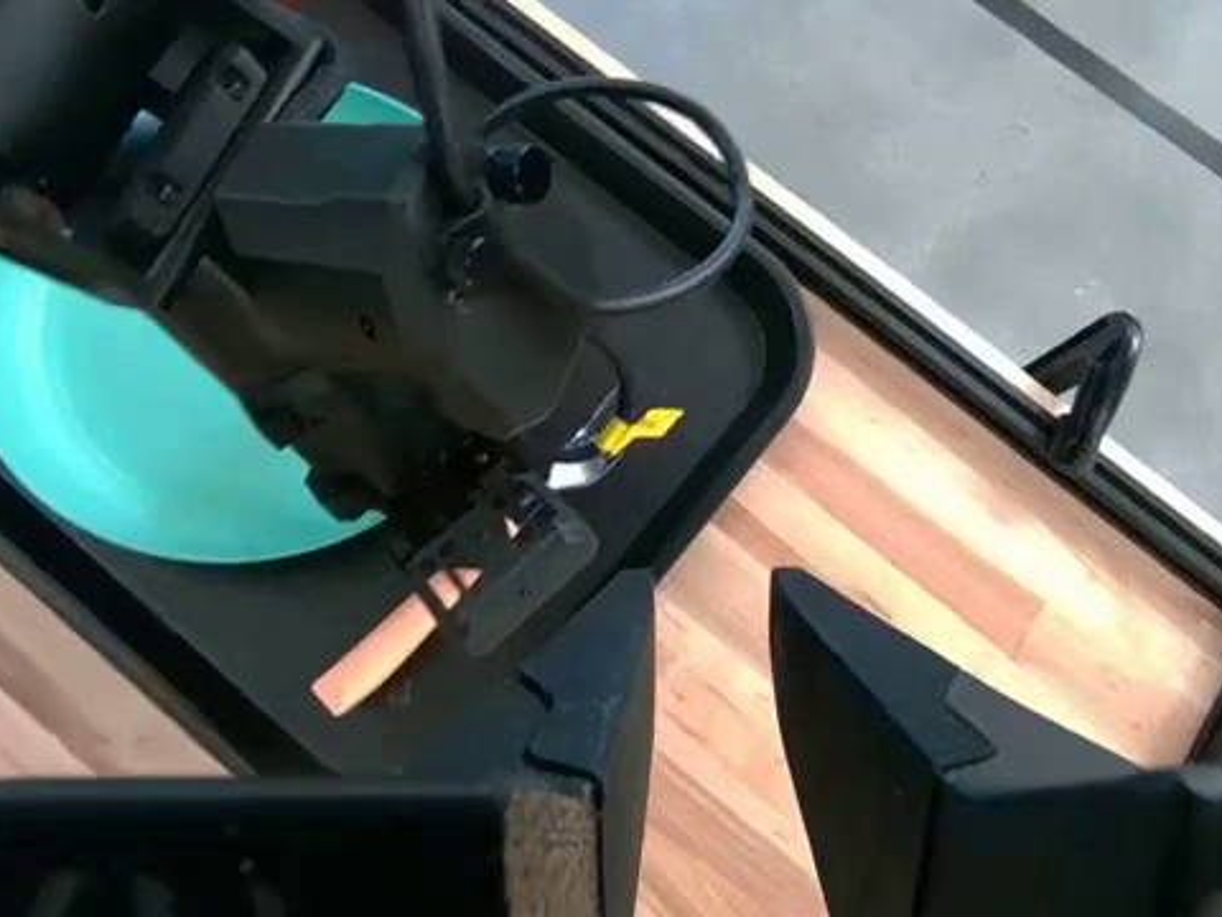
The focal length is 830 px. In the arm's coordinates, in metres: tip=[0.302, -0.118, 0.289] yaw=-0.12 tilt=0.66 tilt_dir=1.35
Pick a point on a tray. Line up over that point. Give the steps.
Tray: at (222, 635)
Where the gripper would land: (617, 679)
Error right in the image ≈ -0.183 m
Error up in the image ≈ 0.018 m
Image right, in the arm's axes = (cos(yaw), sin(yaw)) = (cos(-0.12), sin(-0.12)) = (0.993, -0.120)
Image up, in the arm's axes = (-sin(yaw), cos(yaw)) = (0.120, 0.993)
Move = error right · image right + error up · image up = -0.183 · (0.993, -0.120) + 0.018 · (0.120, 0.993) = (-0.180, 0.040) m
Target = tip + move = (0.302, -0.118) + (-0.180, 0.040) = (0.122, -0.078) m
Distance to move = √((-0.180)² + 0.040²) = 0.184 m
Lined up before the move (within 0.02 m)? 0.184 ≥ 0.02, so no
